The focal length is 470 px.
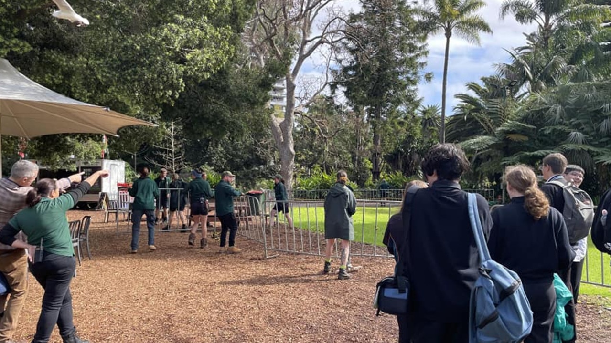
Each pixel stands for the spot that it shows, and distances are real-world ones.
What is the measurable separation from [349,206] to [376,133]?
1673 centimetres

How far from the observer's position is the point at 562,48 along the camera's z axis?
2869cm

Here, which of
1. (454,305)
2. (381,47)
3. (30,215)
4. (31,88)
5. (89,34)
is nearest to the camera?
(454,305)

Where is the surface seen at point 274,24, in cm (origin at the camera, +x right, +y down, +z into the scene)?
(-133, -633, 2002)

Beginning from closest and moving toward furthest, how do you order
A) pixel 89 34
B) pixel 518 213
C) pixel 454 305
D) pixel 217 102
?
pixel 454 305 → pixel 518 213 → pixel 89 34 → pixel 217 102

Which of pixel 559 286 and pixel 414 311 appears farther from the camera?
pixel 559 286

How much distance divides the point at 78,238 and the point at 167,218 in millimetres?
8251

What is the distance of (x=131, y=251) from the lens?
10336 millimetres

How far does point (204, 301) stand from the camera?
6359 mm

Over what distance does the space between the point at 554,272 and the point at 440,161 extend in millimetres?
1321

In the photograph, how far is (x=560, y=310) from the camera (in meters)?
3.43

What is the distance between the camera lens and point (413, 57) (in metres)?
21.3

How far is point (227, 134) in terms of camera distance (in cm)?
1288

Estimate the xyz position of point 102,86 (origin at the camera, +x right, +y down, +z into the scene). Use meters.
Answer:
(-4.12, -1.73, 9.48)

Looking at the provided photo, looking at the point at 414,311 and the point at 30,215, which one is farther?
the point at 30,215

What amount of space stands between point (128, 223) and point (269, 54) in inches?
407

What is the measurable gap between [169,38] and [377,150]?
2432 cm

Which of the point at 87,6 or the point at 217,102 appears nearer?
the point at 87,6

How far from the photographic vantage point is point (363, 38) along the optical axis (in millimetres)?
20375

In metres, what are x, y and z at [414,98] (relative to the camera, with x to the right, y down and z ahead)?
(5.53, -3.69, 23.58)

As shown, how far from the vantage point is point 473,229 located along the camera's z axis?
248 centimetres

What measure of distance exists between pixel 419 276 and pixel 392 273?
556cm

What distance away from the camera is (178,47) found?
957 centimetres
